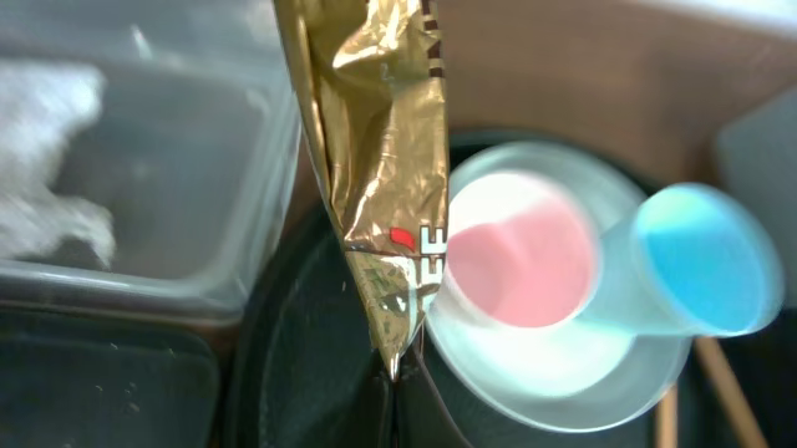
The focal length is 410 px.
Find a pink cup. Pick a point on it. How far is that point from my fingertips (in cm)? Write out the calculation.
Where the fingertips would meet: at (395, 368), depth ≈ 9.5 cm
Pink cup: at (541, 234), depth ≈ 20.4 cm
Forward = object depth - fingertip depth = 20.4 - 9.5 = 10.9 cm
Right of the fingertips ≈ 7.2 cm
Down from the fingertips ≈ -2.9 cm
Distance = sqrt(forward^2 + right^2 + down^2) = sqrt(10.9^2 + 7.2^2 + (-2.9)^2) = 13.4 cm
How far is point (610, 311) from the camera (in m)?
0.235
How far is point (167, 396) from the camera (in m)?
0.218
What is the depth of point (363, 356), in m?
0.242
